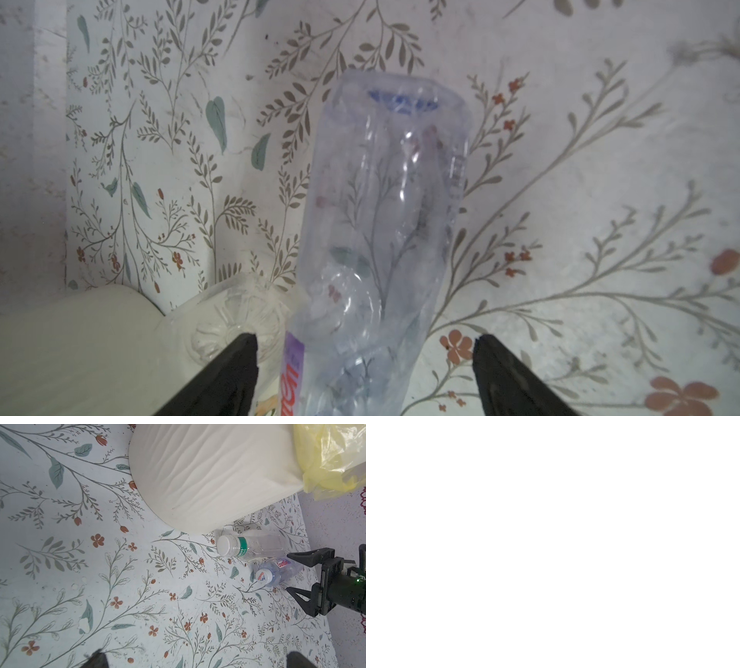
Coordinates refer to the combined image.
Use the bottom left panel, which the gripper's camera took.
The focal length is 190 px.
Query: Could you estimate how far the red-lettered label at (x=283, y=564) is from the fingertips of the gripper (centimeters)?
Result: ~39.1 centimeters
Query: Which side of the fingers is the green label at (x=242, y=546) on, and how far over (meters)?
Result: 0.088 meters right
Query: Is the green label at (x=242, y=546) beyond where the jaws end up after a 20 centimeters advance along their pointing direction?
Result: yes
